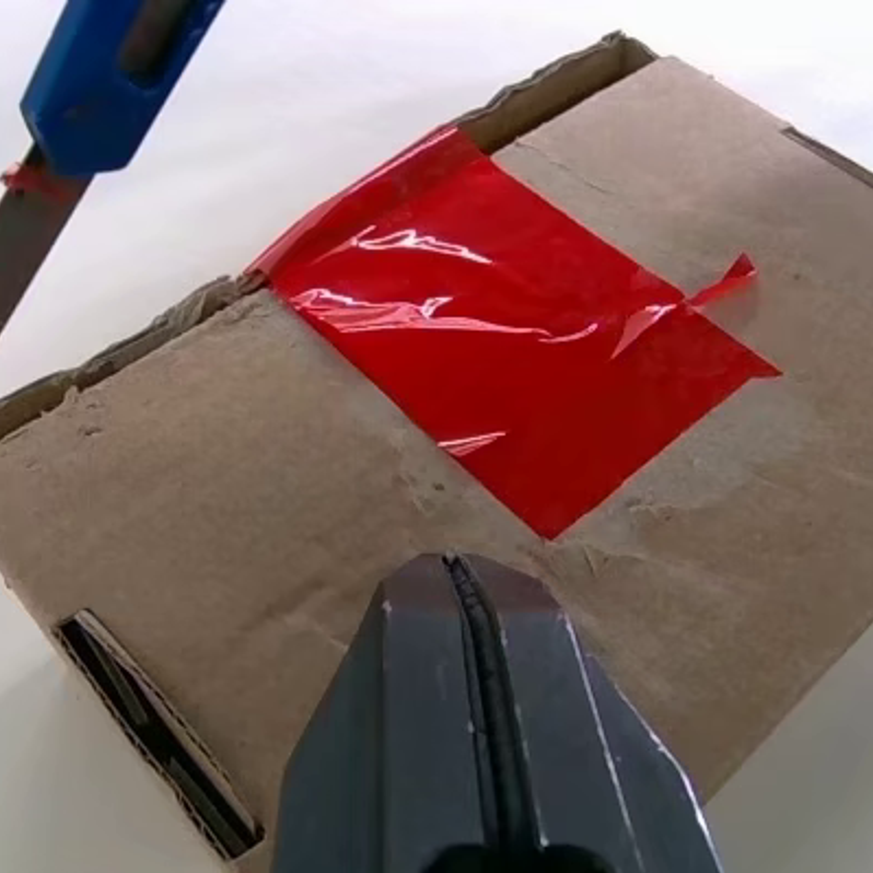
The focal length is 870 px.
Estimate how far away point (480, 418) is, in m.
0.13
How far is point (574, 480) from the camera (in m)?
0.12
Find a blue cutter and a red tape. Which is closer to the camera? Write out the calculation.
Blue cutter: at (117, 55), depth ≈ 9.8 cm
Red tape: at (550, 359), depth ≈ 13.2 cm
Comparison: 9.8 < 13.2
Closer: blue cutter
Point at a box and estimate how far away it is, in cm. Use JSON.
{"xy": [195, 502], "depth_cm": 11.4}
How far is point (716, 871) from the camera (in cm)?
6.0
